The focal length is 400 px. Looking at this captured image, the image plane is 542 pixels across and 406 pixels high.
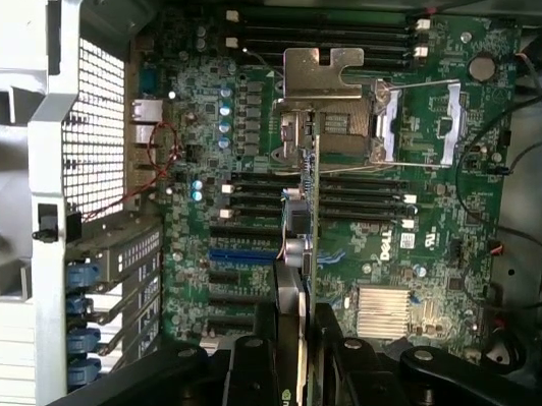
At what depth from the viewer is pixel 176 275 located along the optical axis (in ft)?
1.154

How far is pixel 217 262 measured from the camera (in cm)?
34.8

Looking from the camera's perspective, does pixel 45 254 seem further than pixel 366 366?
Yes

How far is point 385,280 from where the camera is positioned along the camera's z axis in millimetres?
344

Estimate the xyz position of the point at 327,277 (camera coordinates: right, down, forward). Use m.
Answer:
(0.049, 0.064, 0.346)

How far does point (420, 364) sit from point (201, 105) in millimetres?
279

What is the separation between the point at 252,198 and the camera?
1.103 feet

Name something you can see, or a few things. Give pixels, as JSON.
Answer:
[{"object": "gpu", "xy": [306, 212]}, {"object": "red wire", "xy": [163, 146]}]

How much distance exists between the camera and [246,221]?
0.343 meters

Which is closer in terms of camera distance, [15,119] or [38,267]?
[38,267]

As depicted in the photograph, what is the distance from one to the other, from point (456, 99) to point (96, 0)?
0.229 m

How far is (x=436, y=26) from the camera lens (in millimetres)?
319

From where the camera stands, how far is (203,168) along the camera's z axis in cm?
33.9

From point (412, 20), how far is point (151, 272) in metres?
0.284

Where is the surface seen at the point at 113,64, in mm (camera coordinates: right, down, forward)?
(-109, -96, 274)

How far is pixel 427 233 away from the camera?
0.338 metres

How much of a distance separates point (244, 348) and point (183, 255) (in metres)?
0.252
